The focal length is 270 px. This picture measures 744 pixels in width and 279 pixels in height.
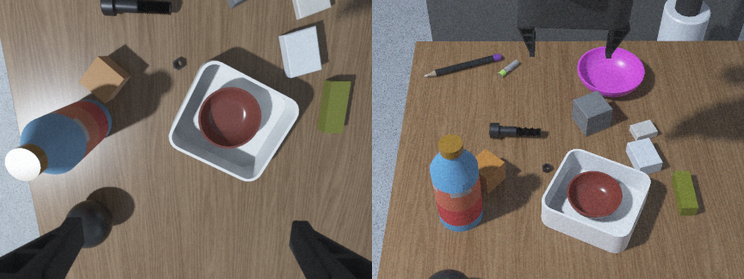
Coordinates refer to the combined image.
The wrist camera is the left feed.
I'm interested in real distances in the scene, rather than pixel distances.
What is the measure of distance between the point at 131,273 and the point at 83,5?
0.412m

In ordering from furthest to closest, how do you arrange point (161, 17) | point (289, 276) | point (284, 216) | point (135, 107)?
point (289, 276)
point (284, 216)
point (135, 107)
point (161, 17)

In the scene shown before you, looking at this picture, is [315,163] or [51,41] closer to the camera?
[51,41]

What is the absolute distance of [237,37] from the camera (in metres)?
0.344

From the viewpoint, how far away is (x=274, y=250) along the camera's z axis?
43.9cm

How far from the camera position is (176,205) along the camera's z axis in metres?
0.419

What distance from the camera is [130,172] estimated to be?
0.405 meters

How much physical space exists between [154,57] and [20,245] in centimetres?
150.0

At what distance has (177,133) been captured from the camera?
1.252 ft

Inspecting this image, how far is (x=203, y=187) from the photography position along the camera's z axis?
1.341 ft

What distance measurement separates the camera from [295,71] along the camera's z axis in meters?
0.332

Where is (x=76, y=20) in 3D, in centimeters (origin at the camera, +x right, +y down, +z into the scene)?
(-13.7, -15.0, 34.3)

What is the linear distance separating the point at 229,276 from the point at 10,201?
1293mm

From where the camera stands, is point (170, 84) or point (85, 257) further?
point (85, 257)

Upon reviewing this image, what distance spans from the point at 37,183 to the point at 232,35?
0.351 meters

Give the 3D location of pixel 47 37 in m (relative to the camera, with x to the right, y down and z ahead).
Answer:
(-0.177, -0.131, 0.351)

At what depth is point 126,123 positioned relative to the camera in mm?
382

